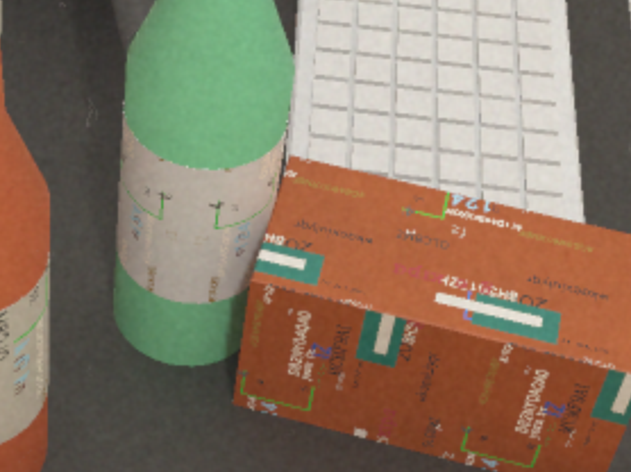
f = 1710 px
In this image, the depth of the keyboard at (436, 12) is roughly 32.6 in.
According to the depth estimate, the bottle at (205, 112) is 22.9 in from the camera.
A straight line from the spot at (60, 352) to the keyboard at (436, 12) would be 10.4 in long.
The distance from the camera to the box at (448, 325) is 24.3 in.
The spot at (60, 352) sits 26.9 in from the camera.
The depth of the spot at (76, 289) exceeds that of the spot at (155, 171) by 3.8 in.
